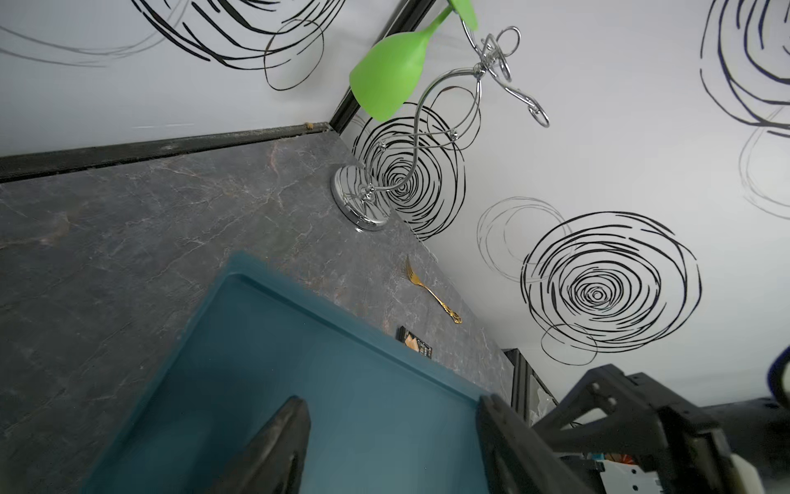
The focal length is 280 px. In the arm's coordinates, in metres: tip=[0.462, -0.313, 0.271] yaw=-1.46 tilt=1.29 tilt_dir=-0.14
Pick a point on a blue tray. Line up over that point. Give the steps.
Blue tray: at (273, 343)
Where the gripper would land: (333, 426)
Error right in the picture ≈ -0.035 m
Error up in the picture ≈ 0.024 m
Picture right, in the arm's axes = (cos(yaw), sin(yaw)) = (cos(-1.46), sin(-1.46)) = (0.111, -0.994)
Picture up, in the arm's axes = (-sin(yaw), cos(yaw)) = (0.994, 0.111)
Move = error right × picture right + error up × picture up = -0.035 × (0.111, -0.994) + 0.024 × (0.994, 0.111) = (0.020, 0.037) m
Goal = tip + move = (0.462, -0.313) + (0.020, 0.037) = (0.482, -0.276) m
Distance to move = √(0.020² + 0.037²) = 0.042 m
Lined up before the move (within 0.02 m)? 0.042 ≥ 0.02, so no
